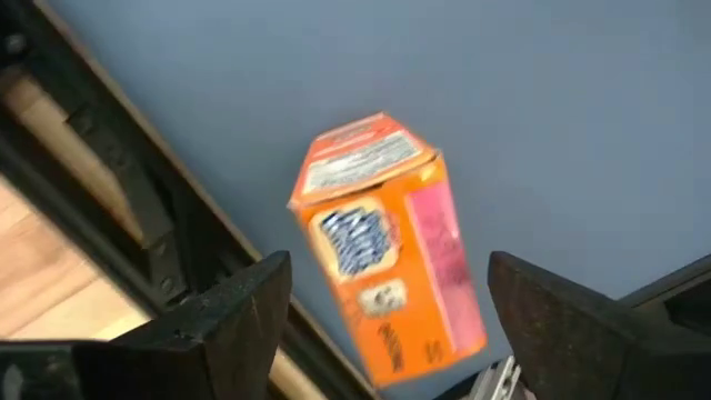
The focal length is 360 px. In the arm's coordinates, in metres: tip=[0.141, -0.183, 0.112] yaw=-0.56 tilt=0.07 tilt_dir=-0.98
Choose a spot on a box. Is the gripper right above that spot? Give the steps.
Box: at (472, 322)
Spot straight below the gripper: (391, 266)
Gap right in the image: about 0.026 m
Gap up in the image: about -0.021 m
Image right, in the arm's axes = (cos(yaw), sin(yaw)) = (cos(-0.56), sin(-0.56)) = (0.847, -0.531)
Image up, in the arm's axes = (-sin(yaw), cos(yaw)) = (0.531, 0.847)
Move = gap right * image right + gap up * image up = 0.026 * (0.847, -0.531) + (-0.021) * (0.531, 0.847) = (0.011, -0.032) m
New position = tip + move = (0.141, -0.183) + (0.011, -0.032) = (0.152, -0.215) m
Distance to move = sqrt(0.011^2 + (-0.032)^2) = 0.034 m
Lined up (within 0.02 m)? 0.034 >= 0.02, so no
